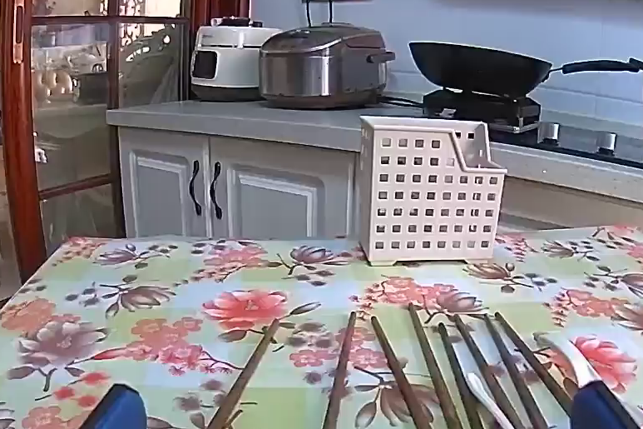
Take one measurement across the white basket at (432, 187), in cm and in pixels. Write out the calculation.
Actual span ≈ 15.0 cm
Opposite edges: (359, 190), (502, 190)
Span in pixels = 502 - 359 = 143 px
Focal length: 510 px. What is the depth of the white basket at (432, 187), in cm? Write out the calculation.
Depth = focal length * actual span / span in pixels = 510 * 15.0 / 143 = 53.5 cm
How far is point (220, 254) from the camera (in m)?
0.545
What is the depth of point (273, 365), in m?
0.355
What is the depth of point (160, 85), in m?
1.582
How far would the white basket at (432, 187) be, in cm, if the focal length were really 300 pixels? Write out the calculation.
Depth = focal length * actual span / span in pixels = 300 * 15.0 / 143 = 31.5 cm
